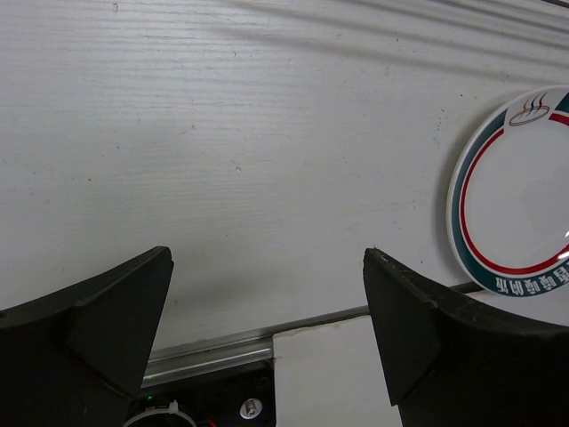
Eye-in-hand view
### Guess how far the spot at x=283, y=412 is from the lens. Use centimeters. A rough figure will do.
roughly 31 centimeters

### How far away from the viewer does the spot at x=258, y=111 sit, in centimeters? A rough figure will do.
roughly 25 centimeters

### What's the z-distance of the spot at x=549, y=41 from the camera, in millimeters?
roughly 323 millimeters

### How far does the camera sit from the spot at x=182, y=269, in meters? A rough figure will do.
roughly 0.26 meters

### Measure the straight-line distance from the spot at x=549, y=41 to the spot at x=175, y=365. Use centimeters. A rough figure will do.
roughly 44 centimeters

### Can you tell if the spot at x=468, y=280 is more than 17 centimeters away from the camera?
yes

